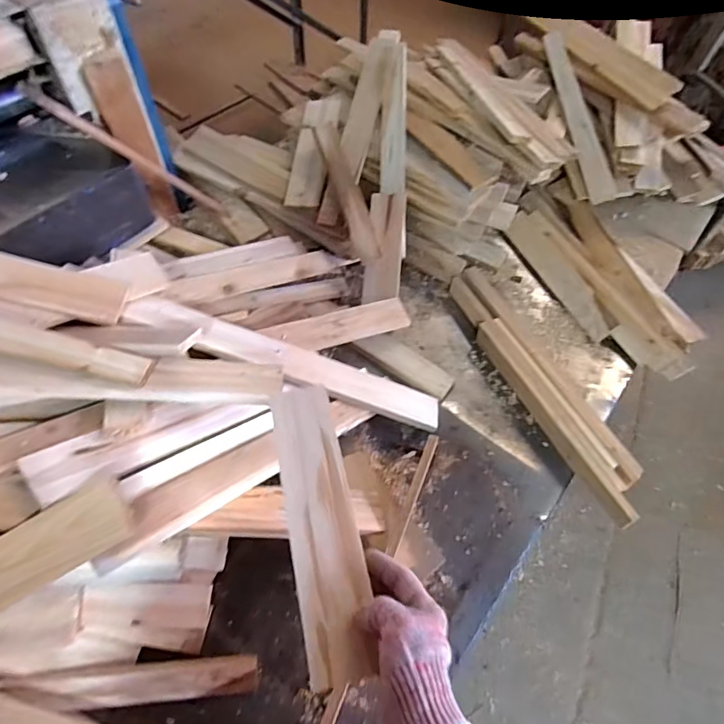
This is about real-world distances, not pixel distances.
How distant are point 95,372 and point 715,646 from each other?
1.535m

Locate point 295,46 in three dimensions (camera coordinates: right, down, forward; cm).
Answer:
(-30.1, -143.7, 214.8)

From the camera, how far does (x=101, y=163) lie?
834 millimetres

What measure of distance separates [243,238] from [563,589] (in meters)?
1.220

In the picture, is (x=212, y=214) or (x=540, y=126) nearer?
(x=540, y=126)

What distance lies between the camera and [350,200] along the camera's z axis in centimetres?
94.9

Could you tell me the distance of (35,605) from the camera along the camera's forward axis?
0.559 meters

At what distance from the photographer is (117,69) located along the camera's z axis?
2.709 feet

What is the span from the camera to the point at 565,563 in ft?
4.310

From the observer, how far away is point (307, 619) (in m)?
0.433

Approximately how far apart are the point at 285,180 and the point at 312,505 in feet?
2.509

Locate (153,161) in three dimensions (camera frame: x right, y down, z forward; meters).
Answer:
(-0.421, -0.403, 0.949)

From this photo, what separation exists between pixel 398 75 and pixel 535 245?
18.47 inches

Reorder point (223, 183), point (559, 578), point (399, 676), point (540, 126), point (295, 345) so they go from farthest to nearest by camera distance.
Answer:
point (559, 578)
point (223, 183)
point (540, 126)
point (295, 345)
point (399, 676)

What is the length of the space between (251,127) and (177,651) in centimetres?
214.4

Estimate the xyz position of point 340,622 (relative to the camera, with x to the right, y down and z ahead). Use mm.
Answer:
(-20, 239, 432)

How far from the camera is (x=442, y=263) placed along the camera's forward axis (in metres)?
1.022

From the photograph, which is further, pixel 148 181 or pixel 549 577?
pixel 549 577

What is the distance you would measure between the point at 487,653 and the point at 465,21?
2377 millimetres

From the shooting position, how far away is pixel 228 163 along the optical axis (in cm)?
106.5

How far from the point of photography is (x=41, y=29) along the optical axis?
714mm

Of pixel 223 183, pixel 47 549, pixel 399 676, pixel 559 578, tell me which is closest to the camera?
pixel 399 676

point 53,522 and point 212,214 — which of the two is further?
point 212,214
